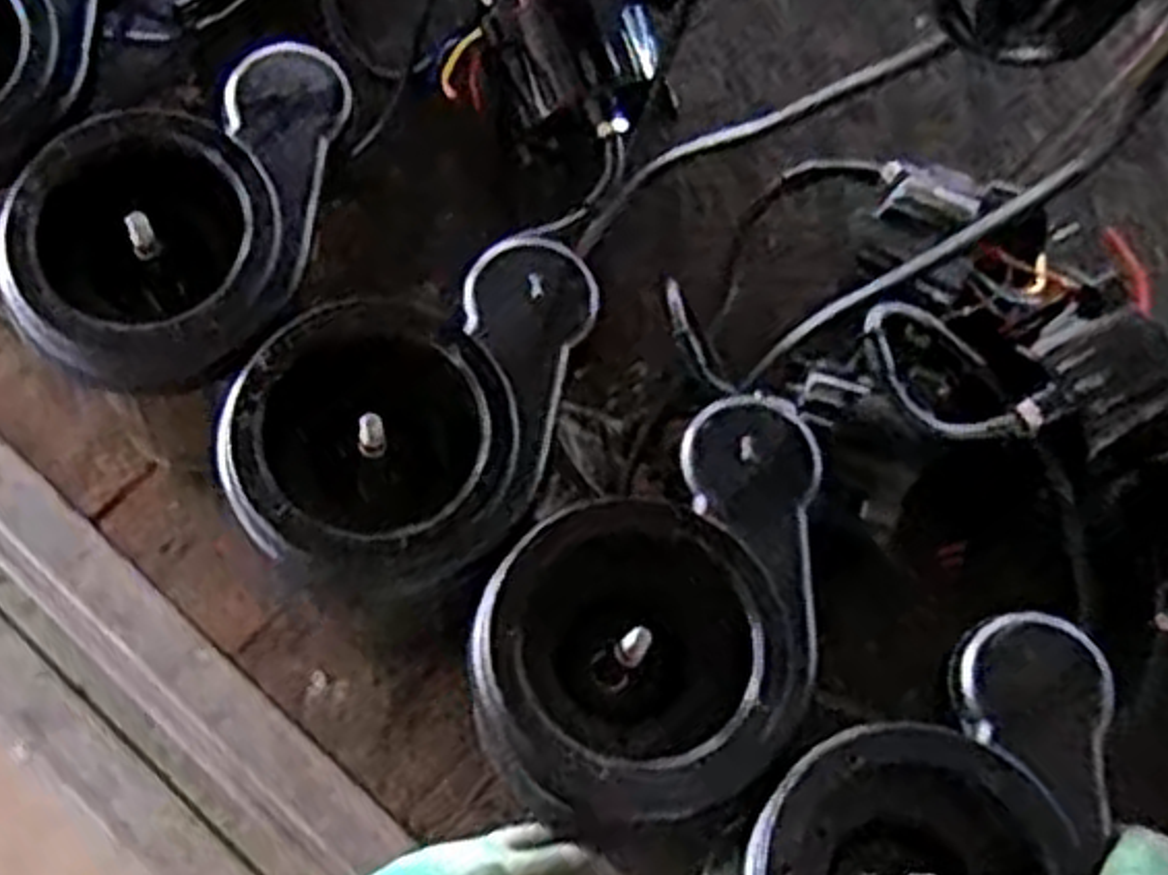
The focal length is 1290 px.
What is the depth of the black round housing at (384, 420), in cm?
52.3
